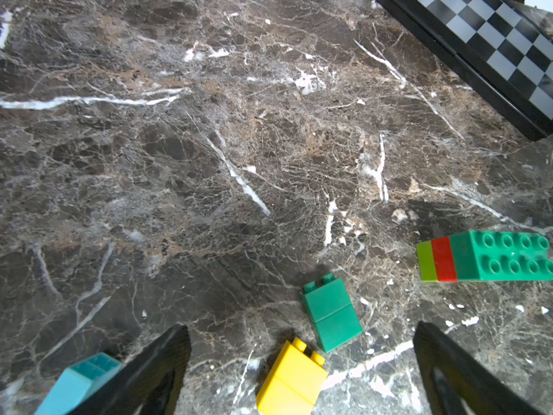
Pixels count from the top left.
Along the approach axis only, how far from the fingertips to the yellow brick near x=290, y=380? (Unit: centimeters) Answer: 2.3 centimeters
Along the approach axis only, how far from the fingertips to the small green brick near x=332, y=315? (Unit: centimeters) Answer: 5.2 centimeters
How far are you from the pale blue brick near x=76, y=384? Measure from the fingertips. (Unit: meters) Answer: 0.120 meters
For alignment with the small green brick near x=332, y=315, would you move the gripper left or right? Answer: right
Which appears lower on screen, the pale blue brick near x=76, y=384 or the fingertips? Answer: the pale blue brick near x=76, y=384
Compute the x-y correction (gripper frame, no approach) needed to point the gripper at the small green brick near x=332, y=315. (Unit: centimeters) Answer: right 2.4 centimeters; down 5.7 centimeters
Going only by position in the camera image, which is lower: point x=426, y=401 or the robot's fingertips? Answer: point x=426, y=401
